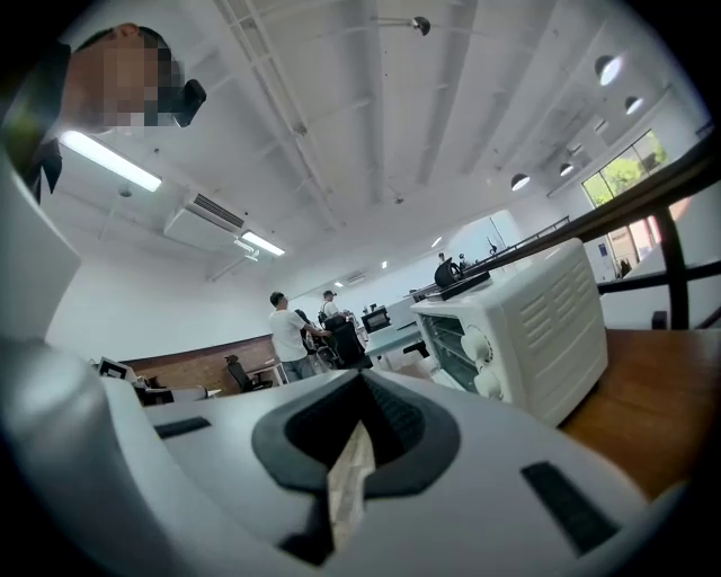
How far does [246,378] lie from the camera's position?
257.3cm

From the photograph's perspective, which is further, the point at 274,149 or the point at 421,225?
the point at 421,225

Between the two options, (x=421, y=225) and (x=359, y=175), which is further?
(x=421, y=225)

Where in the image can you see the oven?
(530, 327)

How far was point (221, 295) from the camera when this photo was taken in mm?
2991

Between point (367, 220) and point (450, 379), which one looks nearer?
point (450, 379)

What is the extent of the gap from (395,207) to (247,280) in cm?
432.9

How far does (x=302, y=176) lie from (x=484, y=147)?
14.439 feet

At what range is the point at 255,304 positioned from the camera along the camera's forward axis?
3879 mm

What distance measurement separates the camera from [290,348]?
2017 millimetres

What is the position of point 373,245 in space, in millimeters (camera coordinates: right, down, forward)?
(322, -1052, 4322)

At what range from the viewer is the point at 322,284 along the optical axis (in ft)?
14.451

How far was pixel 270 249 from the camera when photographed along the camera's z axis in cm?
305.2

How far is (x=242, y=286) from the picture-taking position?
3.677 metres

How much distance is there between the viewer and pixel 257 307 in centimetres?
393.1

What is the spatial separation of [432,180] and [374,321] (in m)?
4.164

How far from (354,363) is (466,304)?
7.273ft

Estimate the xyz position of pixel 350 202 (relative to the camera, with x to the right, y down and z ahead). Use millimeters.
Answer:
(-240, -1979, 3788)
